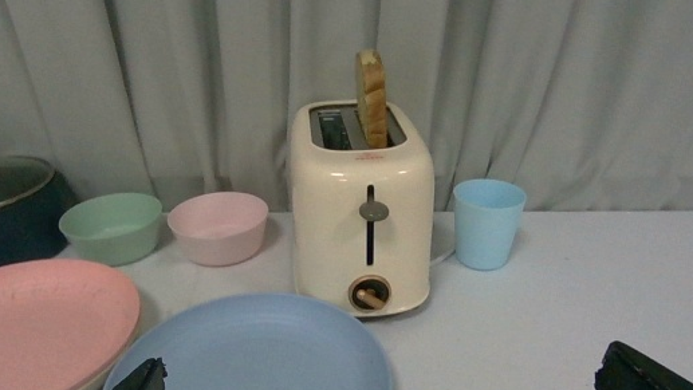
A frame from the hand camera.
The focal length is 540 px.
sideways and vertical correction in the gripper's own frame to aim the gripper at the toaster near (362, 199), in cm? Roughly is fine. right: 3 and down: 12
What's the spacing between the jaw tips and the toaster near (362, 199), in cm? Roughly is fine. 35
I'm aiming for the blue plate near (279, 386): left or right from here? left
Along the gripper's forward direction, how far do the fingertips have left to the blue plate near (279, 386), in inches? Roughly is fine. 10
